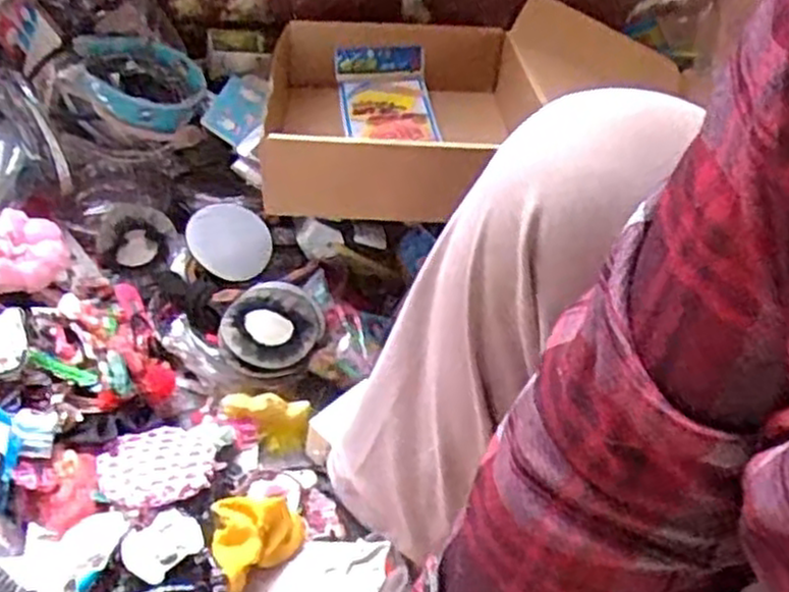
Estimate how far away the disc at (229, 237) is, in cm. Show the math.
Opposite edges: (185, 242), (272, 242)
Real span: about 9.4 cm
Span in pixels = 272 - 185 = 87 px
Focal length: about 790 px
Distance = focal length * real span / span in pixels = 790 * 9.4 / 87 = 85.4 cm
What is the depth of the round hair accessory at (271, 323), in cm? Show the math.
Opposite edges: (217, 329), (325, 328)
Real span: about 10.8 cm
Span in pixels = sqrt((325 - 217)^2 + (329 - 328)^2) = 108 px
Distance = focal length * real span / span in pixels = 790 * 10.8 / 108 = 79.0 cm
